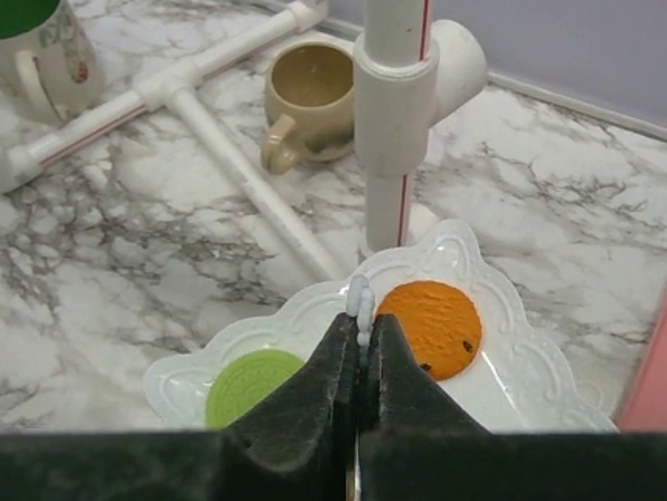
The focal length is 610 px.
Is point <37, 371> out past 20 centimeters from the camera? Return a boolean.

True

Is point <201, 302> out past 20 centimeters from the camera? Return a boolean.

True

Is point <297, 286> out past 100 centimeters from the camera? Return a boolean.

False

